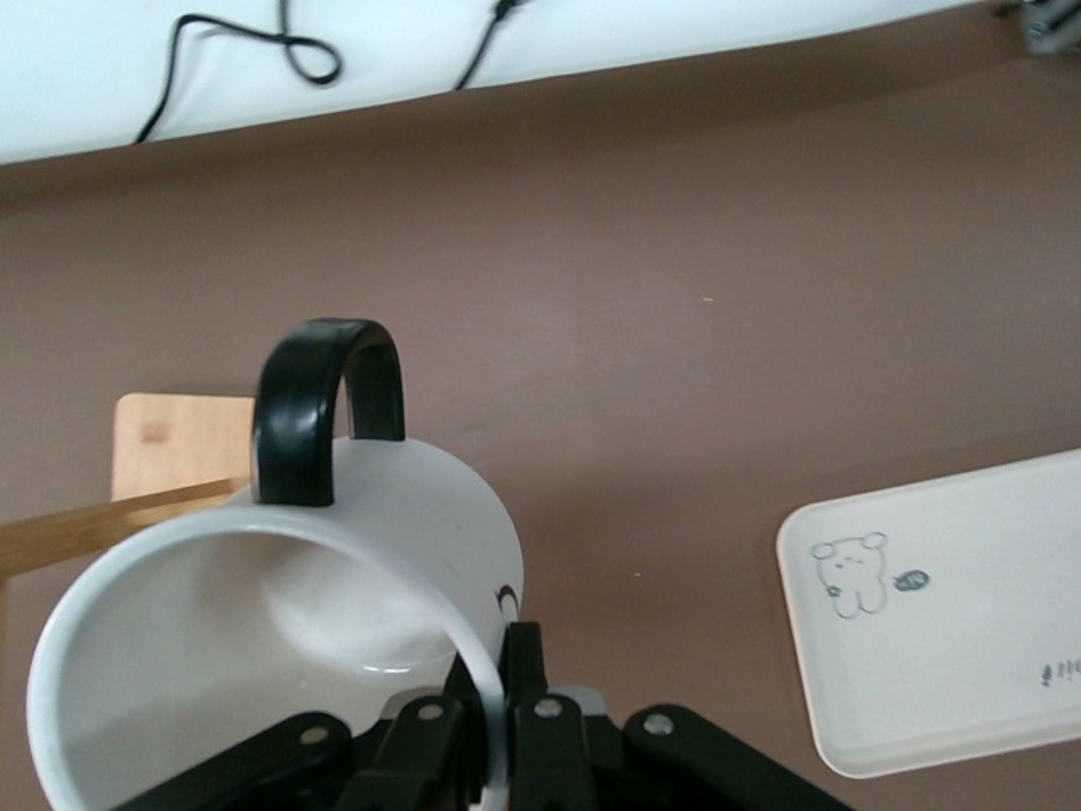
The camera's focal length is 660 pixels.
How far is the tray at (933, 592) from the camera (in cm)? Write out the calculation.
Actual span: about 22.1 cm
Opposite edges: (925, 483), (977, 756)
Span in pixels = sqrt((977 - 925)^2 + (756 - 483)^2) = 278 px
Depth = focal length * actual span / span in pixels = 660 * 22.1 / 278 = 52.5 cm
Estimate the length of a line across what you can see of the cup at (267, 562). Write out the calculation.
Actual span: about 9.5 cm
Opposite edges: (86, 569), (518, 554)
Span in pixels = sqrt((518 - 86)^2 + (569 - 554)^2) = 432 px
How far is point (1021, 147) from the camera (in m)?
0.524
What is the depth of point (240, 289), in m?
0.526
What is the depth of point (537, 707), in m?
0.118
